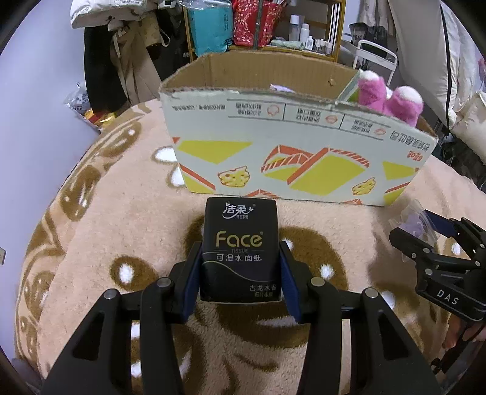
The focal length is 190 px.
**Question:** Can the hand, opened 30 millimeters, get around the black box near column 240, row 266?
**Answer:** no

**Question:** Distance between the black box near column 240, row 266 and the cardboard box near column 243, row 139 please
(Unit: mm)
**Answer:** 84 millimeters

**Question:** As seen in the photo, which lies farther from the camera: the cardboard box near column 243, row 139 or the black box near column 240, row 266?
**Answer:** the cardboard box

